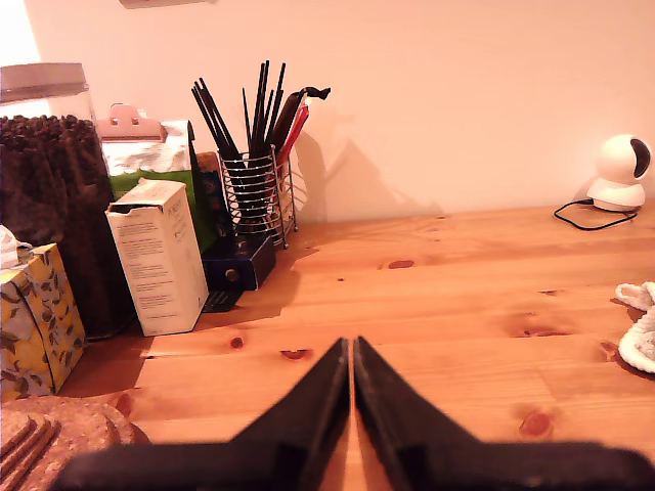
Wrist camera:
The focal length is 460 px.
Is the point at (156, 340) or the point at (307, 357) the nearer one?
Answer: the point at (307, 357)
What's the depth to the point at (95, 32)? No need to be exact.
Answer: 29 inches
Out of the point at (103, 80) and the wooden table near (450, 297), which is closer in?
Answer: the wooden table near (450, 297)
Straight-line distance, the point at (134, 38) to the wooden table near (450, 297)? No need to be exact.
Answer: 25 inches
